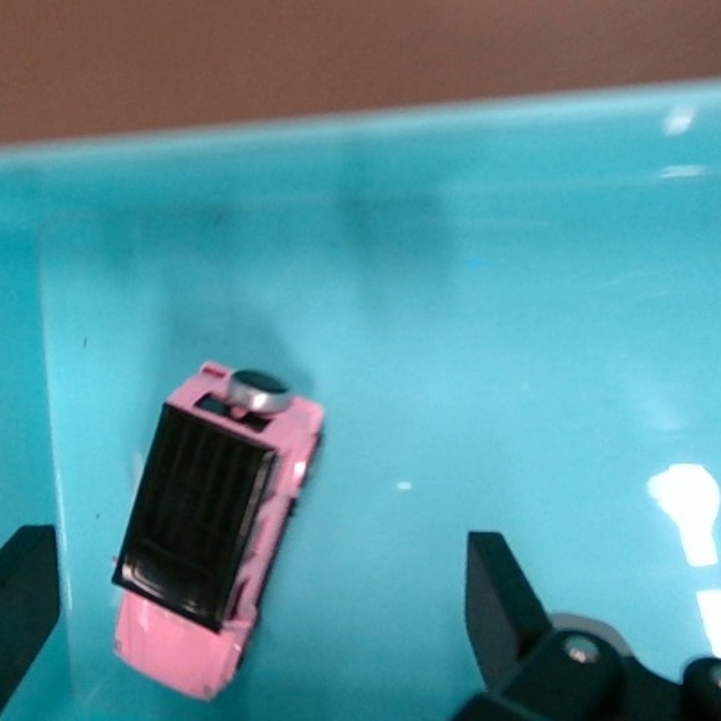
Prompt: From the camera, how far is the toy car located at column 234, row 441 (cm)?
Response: 21.6 cm.

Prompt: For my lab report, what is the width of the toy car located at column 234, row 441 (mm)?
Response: I'd put it at 51 mm.

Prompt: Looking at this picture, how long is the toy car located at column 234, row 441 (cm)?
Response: I'd put the toy car located at column 234, row 441 at 11.6 cm.

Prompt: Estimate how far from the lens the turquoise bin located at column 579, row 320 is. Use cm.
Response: I'd estimate 24.0 cm.

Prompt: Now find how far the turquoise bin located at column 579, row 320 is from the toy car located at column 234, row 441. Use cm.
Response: My estimate is 12.4 cm.

